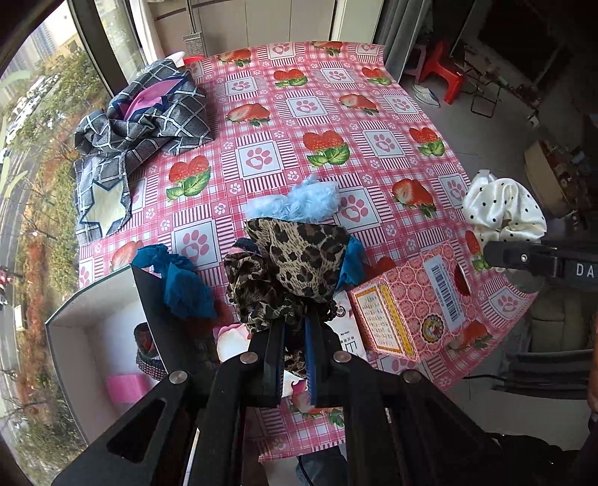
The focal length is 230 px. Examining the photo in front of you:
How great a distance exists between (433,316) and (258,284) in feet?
0.448

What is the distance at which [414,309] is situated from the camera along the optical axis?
152mm

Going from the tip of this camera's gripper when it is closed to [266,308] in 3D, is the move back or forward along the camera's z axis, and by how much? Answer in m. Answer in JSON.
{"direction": "back", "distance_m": 0.030}

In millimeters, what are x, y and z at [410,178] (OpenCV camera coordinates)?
(218, -143, 369)

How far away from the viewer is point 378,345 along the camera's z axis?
0.216 metres

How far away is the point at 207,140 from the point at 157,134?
4.32 inches

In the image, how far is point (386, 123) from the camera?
1.335 feet

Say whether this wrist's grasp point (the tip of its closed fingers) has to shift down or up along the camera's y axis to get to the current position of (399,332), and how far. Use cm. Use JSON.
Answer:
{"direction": "down", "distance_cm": 2.7}

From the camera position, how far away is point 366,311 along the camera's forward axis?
218 mm

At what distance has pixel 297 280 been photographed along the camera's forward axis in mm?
107

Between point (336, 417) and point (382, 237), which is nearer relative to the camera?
point (336, 417)

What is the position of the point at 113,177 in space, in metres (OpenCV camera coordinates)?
(-0.320, -0.140, 0.299)

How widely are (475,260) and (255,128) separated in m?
0.485

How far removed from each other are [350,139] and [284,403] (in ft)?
1.475

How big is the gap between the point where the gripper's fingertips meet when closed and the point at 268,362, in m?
0.053

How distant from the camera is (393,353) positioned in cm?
18.5

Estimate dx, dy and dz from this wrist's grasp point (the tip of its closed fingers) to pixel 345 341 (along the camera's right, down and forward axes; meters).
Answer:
(0.054, 0.056, 0.093)

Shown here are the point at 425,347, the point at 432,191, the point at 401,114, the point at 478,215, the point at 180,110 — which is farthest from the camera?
the point at 401,114

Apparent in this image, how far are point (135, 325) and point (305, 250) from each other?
31.3 centimetres

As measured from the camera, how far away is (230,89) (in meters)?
0.421

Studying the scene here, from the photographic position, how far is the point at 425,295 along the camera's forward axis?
0.507 feet

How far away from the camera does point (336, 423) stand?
0.245m

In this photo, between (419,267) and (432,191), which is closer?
(419,267)

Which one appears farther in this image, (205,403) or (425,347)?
(425,347)

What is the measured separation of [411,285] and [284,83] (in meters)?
0.523

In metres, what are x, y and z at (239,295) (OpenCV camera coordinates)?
(-0.025, 0.019, 0.102)

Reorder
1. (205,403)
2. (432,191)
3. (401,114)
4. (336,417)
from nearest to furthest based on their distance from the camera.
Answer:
1. (205,403)
2. (336,417)
3. (432,191)
4. (401,114)
